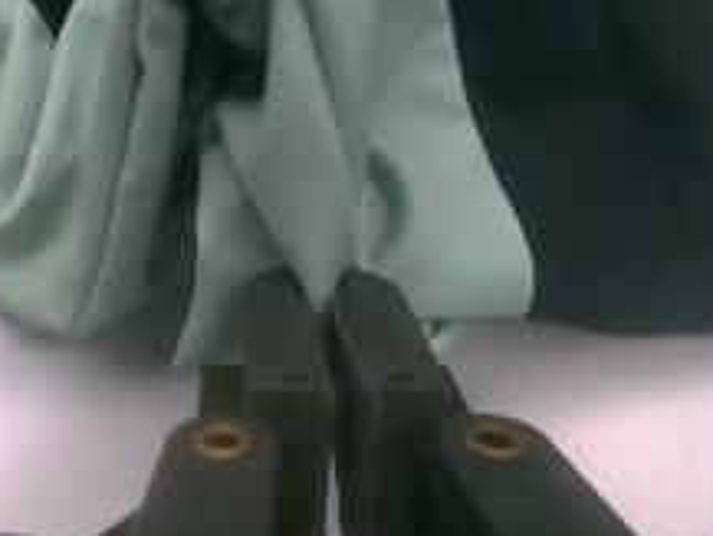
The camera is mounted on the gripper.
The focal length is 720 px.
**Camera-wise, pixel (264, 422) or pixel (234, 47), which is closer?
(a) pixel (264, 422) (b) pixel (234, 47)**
a

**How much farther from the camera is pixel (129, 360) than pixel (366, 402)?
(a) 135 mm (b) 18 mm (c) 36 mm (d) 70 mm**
d

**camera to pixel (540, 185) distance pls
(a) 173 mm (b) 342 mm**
a

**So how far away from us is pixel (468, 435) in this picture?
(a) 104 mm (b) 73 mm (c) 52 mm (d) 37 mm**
b

